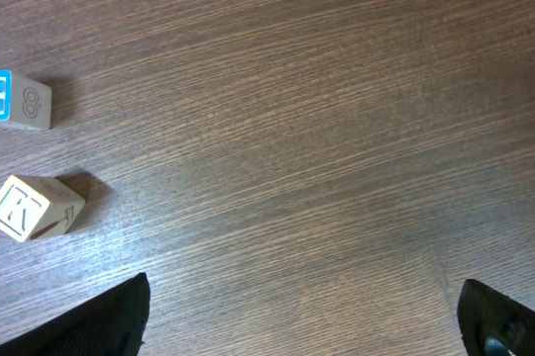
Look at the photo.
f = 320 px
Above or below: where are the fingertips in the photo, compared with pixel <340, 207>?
In the photo, the fingertips are below pixel <340, 207>.
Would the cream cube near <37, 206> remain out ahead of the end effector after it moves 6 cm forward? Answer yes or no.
yes
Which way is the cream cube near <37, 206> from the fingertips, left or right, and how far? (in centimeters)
For the cream cube near <37, 206>: 15.6 cm left.
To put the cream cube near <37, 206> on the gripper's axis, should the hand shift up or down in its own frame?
Go down.
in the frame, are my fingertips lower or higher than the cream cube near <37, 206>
In the frame, the fingertips appear lower than the cream cube near <37, 206>.
